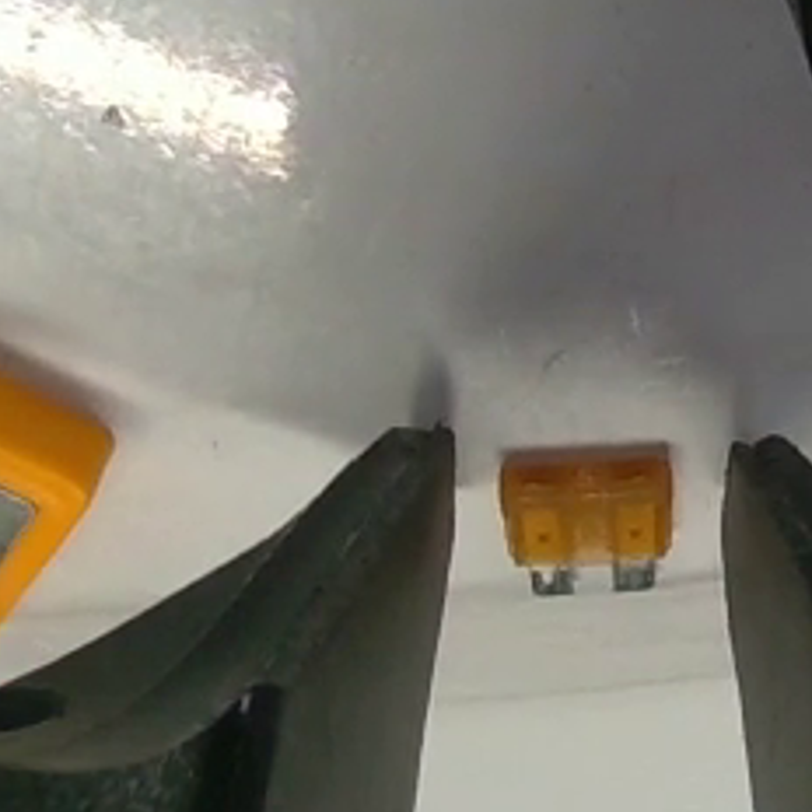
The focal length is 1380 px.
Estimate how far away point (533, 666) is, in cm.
17.1
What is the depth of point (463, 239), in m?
0.137
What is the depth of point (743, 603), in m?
0.127
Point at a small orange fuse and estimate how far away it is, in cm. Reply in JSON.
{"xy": [575, 505], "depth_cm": 15.1}
